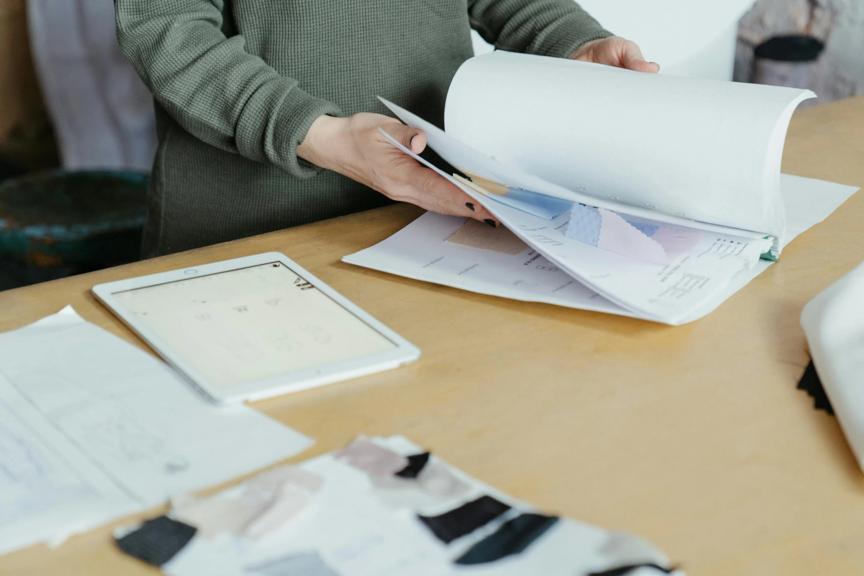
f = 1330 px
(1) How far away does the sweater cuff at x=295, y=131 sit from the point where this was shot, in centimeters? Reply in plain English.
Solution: The distance from the camera to the sweater cuff at x=295, y=131 is 128 cm.
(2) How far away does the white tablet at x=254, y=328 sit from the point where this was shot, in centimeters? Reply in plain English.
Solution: The distance from the camera to the white tablet at x=254, y=328 is 109 cm.
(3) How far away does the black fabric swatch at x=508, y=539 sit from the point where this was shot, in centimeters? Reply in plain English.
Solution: The distance from the camera to the black fabric swatch at x=508, y=539 is 88 cm.
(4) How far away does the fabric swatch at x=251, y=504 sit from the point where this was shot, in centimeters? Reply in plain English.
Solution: The distance from the camera to the fabric swatch at x=251, y=504 is 90 cm.
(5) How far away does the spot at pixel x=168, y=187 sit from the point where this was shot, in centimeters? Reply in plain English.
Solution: The distance from the camera to the spot at pixel x=168, y=187 is 150 cm.
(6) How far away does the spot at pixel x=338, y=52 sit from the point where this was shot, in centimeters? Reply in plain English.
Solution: The distance from the camera to the spot at pixel x=338, y=52 is 147 cm.
